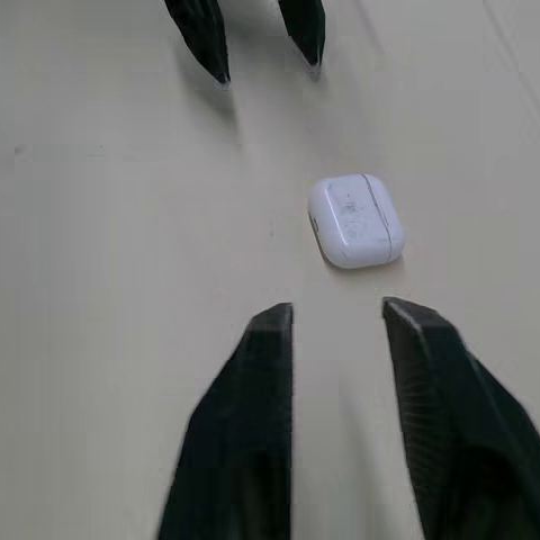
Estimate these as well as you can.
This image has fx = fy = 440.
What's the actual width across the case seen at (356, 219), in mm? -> ~42 mm
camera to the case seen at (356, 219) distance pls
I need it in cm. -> ~21.2 cm
